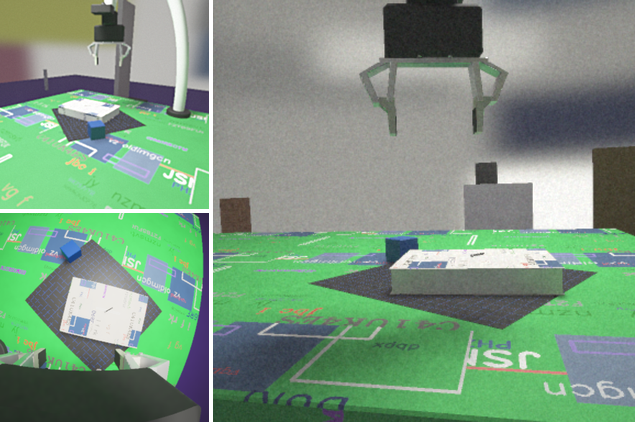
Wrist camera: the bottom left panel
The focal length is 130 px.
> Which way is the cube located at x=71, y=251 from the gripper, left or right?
left
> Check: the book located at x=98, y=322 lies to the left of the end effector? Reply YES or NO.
NO
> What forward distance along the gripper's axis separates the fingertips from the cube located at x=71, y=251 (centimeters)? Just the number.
13.9
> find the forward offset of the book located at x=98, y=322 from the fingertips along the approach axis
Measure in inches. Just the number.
6.0
